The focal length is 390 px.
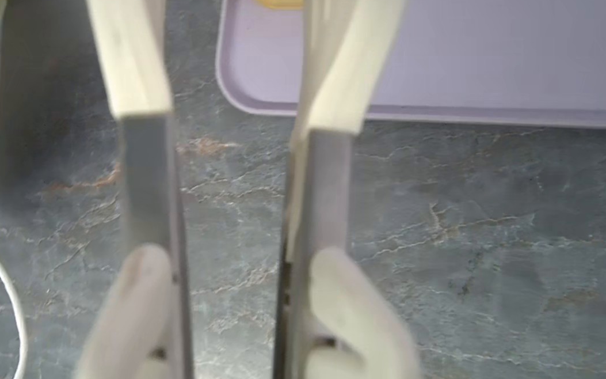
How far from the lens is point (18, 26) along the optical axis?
31.5cm

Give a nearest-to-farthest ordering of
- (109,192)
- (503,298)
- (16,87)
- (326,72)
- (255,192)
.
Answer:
(326,72) → (503,298) → (255,192) → (109,192) → (16,87)

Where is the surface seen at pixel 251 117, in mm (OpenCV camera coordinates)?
(-37, -46, 269)

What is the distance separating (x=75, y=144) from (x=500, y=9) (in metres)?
0.30

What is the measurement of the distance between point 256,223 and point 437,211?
10.9 centimetres

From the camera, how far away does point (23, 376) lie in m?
0.28

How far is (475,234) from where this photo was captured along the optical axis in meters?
0.24

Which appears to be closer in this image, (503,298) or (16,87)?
(503,298)

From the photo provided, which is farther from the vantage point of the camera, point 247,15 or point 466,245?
point 247,15

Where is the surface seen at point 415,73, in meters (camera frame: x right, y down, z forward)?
(0.063, -0.063, 0.251)

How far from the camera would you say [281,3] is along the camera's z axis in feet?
0.82

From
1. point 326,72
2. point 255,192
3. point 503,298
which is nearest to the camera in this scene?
point 326,72

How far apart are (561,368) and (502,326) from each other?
0.03 meters

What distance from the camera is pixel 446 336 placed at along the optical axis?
0.768 feet

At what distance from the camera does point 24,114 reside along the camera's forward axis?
30.5 cm

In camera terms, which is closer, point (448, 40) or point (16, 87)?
point (448, 40)

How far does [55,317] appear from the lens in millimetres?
279

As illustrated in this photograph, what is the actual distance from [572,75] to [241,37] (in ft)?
0.62

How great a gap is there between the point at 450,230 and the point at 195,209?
161 millimetres

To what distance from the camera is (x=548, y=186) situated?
9.28 inches

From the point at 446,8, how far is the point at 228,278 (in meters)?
0.20

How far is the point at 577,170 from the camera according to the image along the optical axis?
234 mm

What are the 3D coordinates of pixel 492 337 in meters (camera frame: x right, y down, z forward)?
(0.101, 0.078, 0.231)
